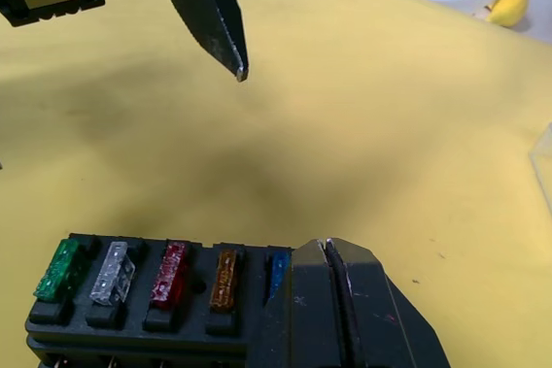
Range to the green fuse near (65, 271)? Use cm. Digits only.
11.2
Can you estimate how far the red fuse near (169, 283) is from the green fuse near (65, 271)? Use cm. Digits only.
3.1
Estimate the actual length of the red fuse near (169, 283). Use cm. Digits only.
2.2
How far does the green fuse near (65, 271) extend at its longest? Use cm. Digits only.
1.9
